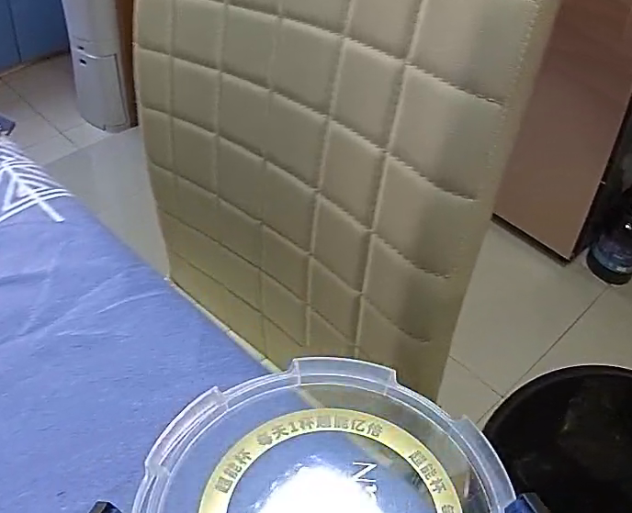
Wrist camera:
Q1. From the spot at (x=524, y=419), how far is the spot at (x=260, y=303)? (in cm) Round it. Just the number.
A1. 33

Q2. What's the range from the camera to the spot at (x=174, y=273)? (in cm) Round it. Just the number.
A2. 70

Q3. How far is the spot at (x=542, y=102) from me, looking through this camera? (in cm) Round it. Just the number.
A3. 133

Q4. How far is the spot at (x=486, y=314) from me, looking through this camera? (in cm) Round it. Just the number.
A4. 134

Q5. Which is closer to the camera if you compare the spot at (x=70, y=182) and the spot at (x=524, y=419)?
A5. spot at (x=524, y=419)

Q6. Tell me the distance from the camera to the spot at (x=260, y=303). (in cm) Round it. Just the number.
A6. 58

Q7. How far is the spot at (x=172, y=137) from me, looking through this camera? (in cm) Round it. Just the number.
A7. 55

